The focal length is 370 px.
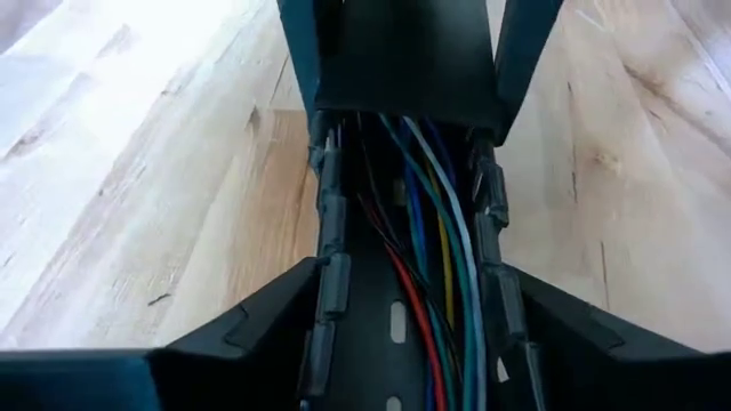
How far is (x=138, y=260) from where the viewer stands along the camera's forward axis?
12.7 cm

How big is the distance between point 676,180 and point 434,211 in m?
0.117

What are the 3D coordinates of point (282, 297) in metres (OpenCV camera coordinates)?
(-0.018, 0.019, 0.077)

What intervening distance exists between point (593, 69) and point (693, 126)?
56 mm

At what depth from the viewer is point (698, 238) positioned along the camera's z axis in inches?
5.49

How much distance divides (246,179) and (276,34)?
0.355 feet

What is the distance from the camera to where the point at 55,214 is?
0.137 meters

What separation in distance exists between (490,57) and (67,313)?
0.517ft

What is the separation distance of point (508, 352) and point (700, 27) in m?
0.272

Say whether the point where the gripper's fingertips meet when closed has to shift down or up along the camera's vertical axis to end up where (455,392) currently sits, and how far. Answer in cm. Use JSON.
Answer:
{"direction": "down", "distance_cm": 2.9}

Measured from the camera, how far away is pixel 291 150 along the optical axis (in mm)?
159

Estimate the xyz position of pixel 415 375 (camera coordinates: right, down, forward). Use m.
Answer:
(0.013, 0.046, 0.101)

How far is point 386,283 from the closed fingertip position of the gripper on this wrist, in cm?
0.7

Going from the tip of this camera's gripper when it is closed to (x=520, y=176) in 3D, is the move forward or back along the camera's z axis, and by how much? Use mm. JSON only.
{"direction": "forward", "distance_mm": 45}

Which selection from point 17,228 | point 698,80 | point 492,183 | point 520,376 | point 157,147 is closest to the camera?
point 520,376

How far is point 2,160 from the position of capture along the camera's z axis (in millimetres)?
150

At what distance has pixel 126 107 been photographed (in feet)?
0.562

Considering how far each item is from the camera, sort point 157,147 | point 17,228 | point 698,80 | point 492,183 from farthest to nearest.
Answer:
point 698,80, point 157,147, point 17,228, point 492,183

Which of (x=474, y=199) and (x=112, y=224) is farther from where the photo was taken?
(x=112, y=224)

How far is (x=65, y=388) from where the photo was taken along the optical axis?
3.5cm

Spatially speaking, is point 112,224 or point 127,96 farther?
point 127,96

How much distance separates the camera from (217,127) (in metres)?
0.166

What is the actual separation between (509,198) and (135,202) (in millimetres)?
146

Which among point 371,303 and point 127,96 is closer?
point 371,303

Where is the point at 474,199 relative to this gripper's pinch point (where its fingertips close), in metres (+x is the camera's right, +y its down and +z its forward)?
(0.022, -0.022, 0.002)

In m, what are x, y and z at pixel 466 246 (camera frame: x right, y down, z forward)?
(0.028, 0.011, 0.105)

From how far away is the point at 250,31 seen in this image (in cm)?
21.3
